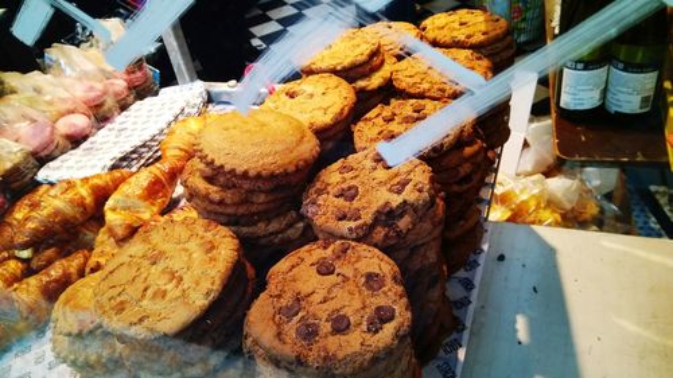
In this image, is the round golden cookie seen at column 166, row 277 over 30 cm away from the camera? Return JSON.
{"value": true}
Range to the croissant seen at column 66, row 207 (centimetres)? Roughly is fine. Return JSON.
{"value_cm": 51}
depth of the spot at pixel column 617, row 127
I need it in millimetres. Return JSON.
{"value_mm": 463}
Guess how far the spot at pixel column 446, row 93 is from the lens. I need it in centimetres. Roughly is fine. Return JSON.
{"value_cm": 48}
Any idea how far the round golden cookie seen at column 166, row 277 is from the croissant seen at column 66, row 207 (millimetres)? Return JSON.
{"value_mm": 192}
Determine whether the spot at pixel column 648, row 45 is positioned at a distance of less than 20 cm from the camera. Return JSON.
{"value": false}
